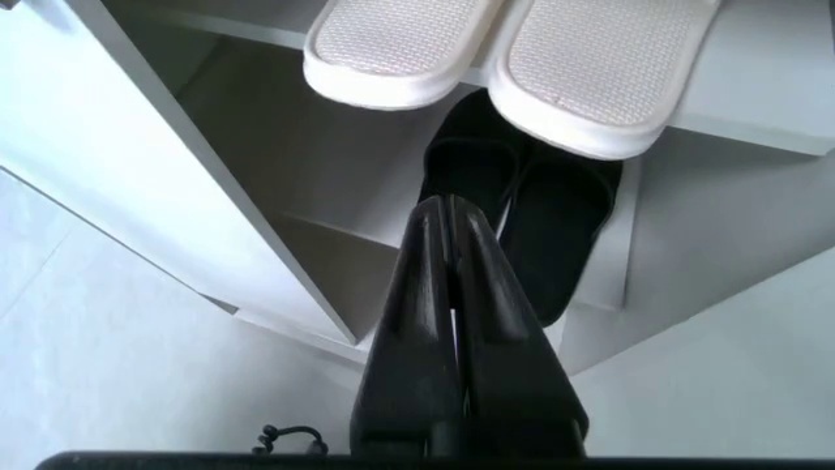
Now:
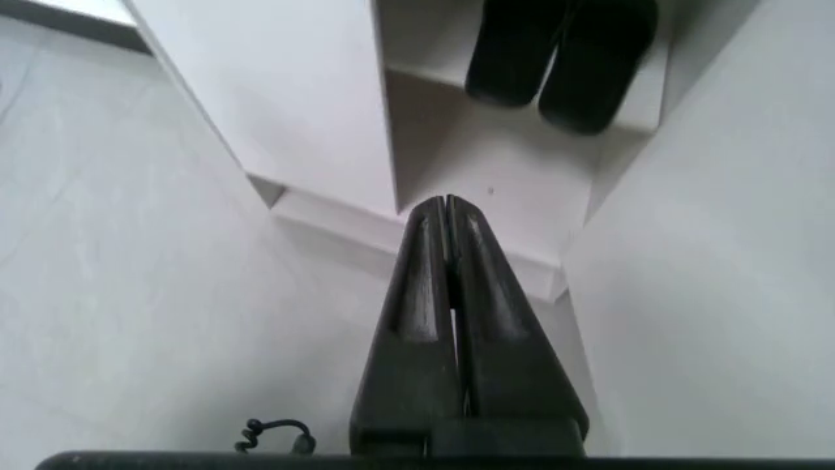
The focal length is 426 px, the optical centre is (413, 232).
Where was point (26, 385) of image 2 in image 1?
out of view
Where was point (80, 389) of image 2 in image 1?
out of view
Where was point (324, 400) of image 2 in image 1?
out of view
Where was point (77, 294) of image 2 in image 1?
[31, 393]
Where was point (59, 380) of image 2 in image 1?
out of view
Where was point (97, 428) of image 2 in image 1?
out of view
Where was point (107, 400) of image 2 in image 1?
out of view
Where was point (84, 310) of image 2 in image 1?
[36, 411]
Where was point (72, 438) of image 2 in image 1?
out of view
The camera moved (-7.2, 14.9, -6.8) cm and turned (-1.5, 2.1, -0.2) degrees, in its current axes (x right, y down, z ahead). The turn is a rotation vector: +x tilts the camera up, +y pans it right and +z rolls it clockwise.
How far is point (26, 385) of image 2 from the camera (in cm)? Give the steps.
Same point in image 1: out of view, so can't triangulate
Depth by eye ≈ 75.2 cm
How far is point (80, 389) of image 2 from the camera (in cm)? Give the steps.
Same point in image 1: out of view, so can't triangulate
Depth by eye ≈ 74.0 cm
